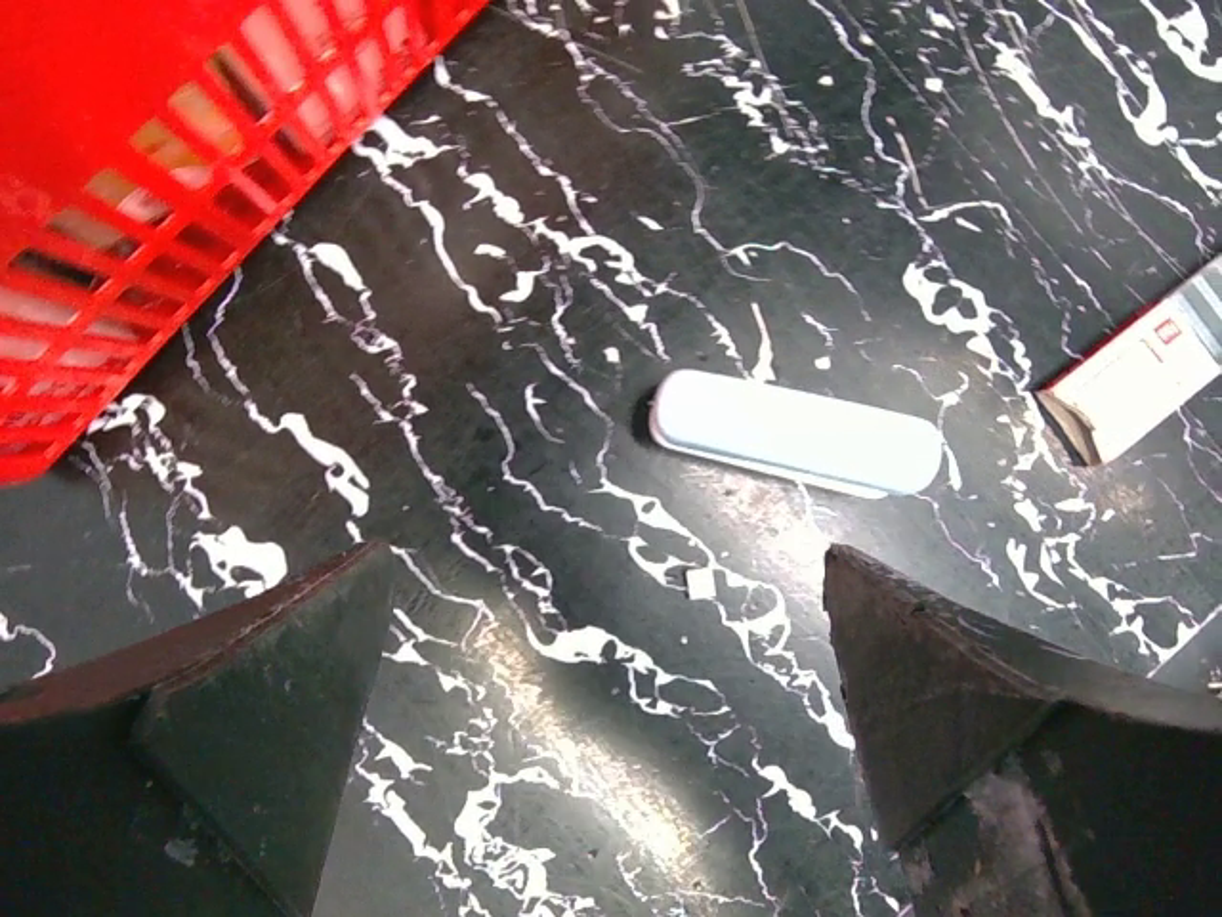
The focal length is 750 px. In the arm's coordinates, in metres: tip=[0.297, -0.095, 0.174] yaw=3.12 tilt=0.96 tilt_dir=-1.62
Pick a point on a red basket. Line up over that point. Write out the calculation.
Red basket: pixel (167, 125)
Spot straight below the gripper: (593, 547)
Offset right in the picture ≈ -0.124 m
Offset up in the picture ≈ 0.119 m
Picture right, in the arm's axes = (cos(yaw), sin(yaw)) = (cos(3.12), sin(3.12)) = (-1.000, 0.022)
Picture up, in the arm's axes = (-sin(yaw), cos(yaw)) = (-0.022, -1.000)
Move = offset right × picture right + offset up × picture up = -0.124 × (-1.000, 0.022) + 0.119 × (-0.022, -1.000) = (0.121, -0.122) m
Target = tip + move = (0.297, -0.095) + (0.121, -0.122) = (0.418, -0.217) m
Distance to move = √(0.121² + (-0.122)²) = 0.172 m
Lined up before the move (within 0.02 m)? 0.172 ≥ 0.02, so no
